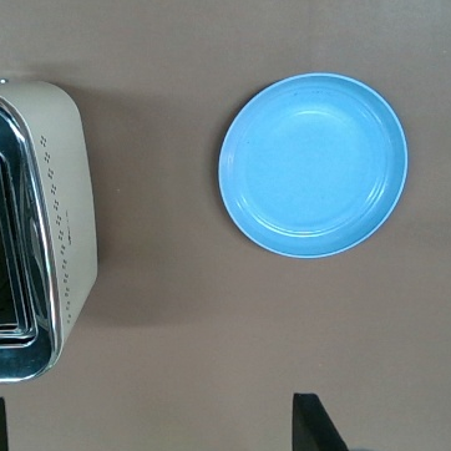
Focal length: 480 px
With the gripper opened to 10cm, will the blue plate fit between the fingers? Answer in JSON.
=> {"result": false}
